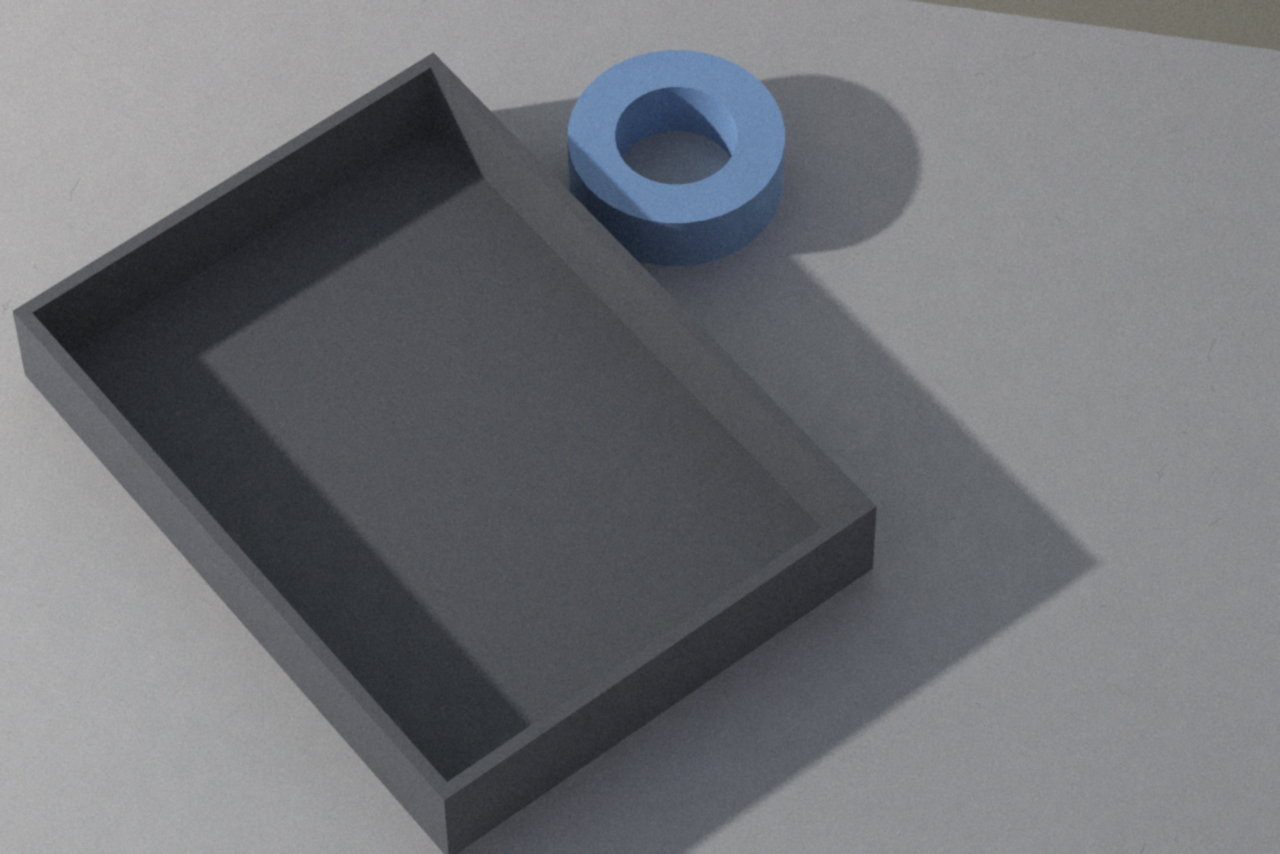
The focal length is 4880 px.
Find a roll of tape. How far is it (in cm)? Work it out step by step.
Location: (686, 106)
Edges: (568, 158), (783, 158)
Apparent span = 783 - 568 = 215 px
True span: about 5.6 cm
Distance from the camera = focal length * true span / apparent span = 4880 * 5.6 / 215 = 127.1 cm
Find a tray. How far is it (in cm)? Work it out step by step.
Location: (445, 449)
Edges: (238, 618), (641, 265)
Apparent span = sqrt((641 - 238)^2 + (618 - 265)^2) = 536 px
True span: about 13.7 cm
Distance from the camera = focal length * true span / apparent span = 4880 * 13.7 / 536 = 124.7 cm
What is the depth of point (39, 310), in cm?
123.2
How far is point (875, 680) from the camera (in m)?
1.202
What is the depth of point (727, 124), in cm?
128.3
